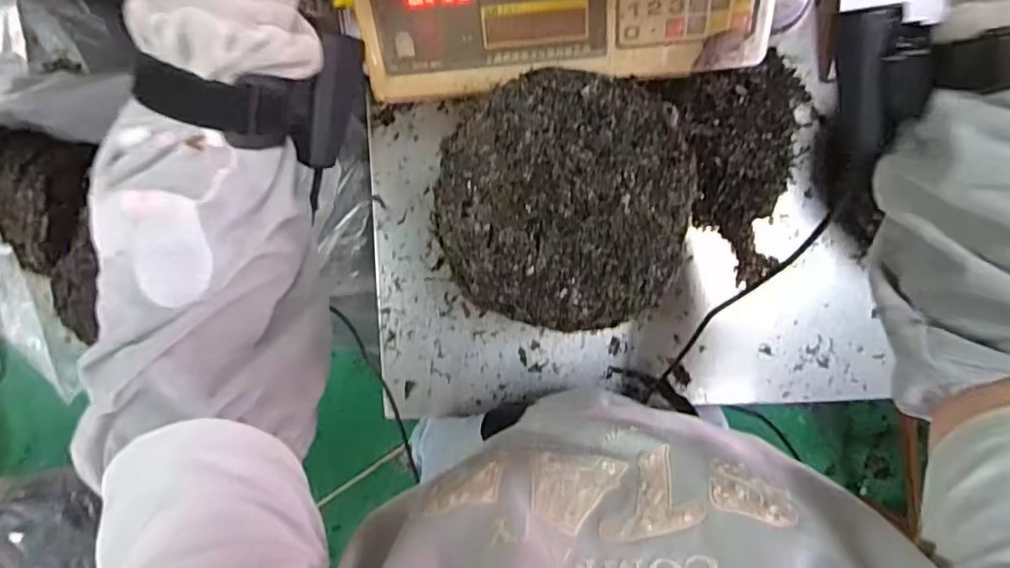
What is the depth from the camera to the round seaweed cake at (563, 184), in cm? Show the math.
Edges: (434, 192), (696, 192)
Physical span across the view ~ 20.3 cm
Apparent span = 696 - 434 = 262 px
Focal length ~ 620 px
Depth = focal length * physical span / apparent span = 620 * 20.3 / 262 = 48.0 cm
